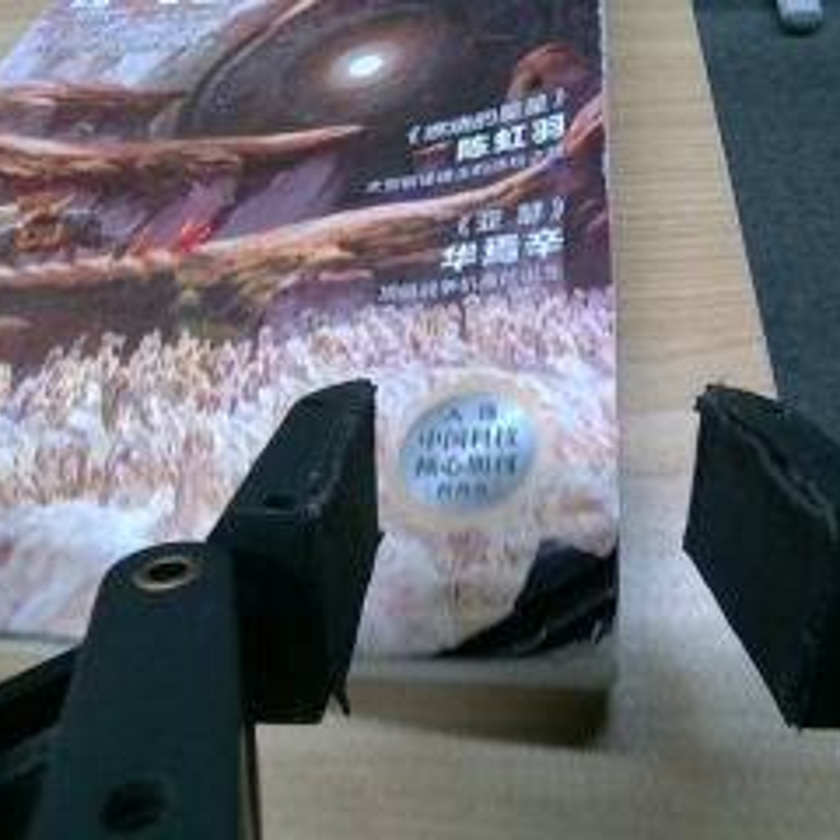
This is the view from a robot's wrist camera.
is the round silver seal thinner than 53 mm across
Write 1 for yes and 0 for no.
1

Estimate the distance that separates the cover at pixel 250,201 and the round silver seal at pixel 467,449.
around 93 mm

